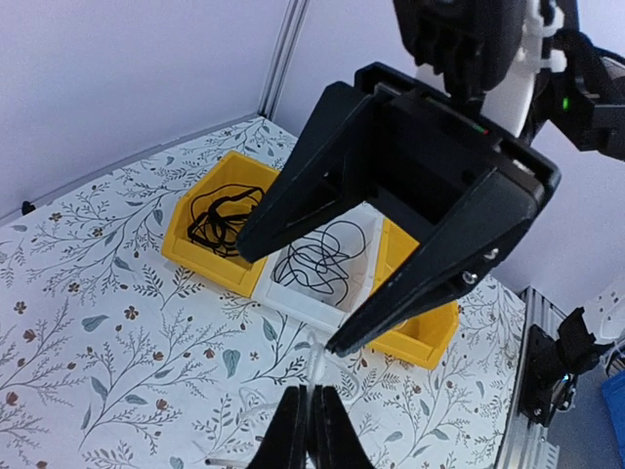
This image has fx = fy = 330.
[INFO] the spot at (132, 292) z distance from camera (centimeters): 35
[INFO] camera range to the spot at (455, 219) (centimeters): 10
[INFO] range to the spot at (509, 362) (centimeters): 44
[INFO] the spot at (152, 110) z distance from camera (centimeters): 50
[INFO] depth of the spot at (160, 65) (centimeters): 45
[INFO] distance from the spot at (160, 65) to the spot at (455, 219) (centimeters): 53
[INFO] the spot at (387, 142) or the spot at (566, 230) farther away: spot at (566, 230)
